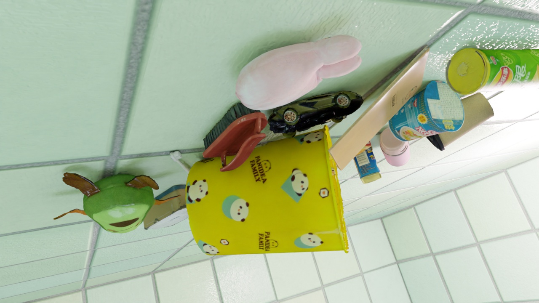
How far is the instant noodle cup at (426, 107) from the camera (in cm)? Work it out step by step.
Edge pixels: (389, 120), (464, 120)
Actual size across the line of sight ≈ 14.2 cm
Size in the image = 464 - 389 = 75 px
Focal length ≈ 390 px
Depth = focal length × actual size / size in the image = 390 × 14.2 / 75 = 73.8 cm
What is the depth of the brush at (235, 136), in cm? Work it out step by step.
Edge pixels: (265, 116), (220, 170)
Actual size across the line of sight ≈ 11.0 cm
Size in the image = √((265 - 220)² + (170 - 116)²) = 70 px
Depth = focal length × actual size / size in the image = 390 × 11.0 / 70 = 61.3 cm
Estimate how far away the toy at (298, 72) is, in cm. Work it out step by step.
Edge pixels: (236, 96), (359, 41)
Actual size across the line of sight ≈ 16.5 cm
Size in the image = √((359 - 236)² + (96 - 41)²) = 135 px
Depth = focal length × actual size / size in the image = 390 × 16.5 / 135 = 47.7 cm
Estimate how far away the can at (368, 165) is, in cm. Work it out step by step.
Edge pixels: (366, 144), (377, 179)
Actual size across the line of sight ≈ 9.5 cm
Size in the image = √((377 - 366)² + (179 - 144)²) = 37 px
Depth = focal length × actual size / size in the image = 390 × 9.5 / 37 = 100.1 cm
